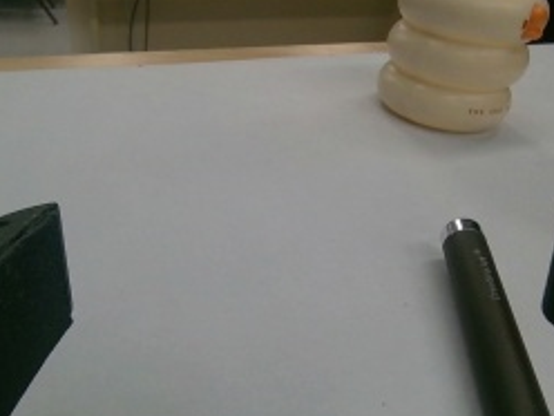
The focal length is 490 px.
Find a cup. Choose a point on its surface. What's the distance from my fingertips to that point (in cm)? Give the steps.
Where the fingertips would meet: pixel (295, 244), depth ≈ 11.4 cm
Cup: pixel (463, 30), depth ≈ 32.1 cm
Ahead = object depth − fingertip depth = 32.1 − 11.4 = 20.7 cm
Right of the fingertips ≈ 13.0 cm
Down from the fingertips ≈ -12.9 cm
Straight-line distance = √(ahead² + right² + down²) = √(20.7² + 13.0² + (-12.9)²) = 27.6 cm
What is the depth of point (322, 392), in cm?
16.9
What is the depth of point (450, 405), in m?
0.169
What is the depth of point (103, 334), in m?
0.179
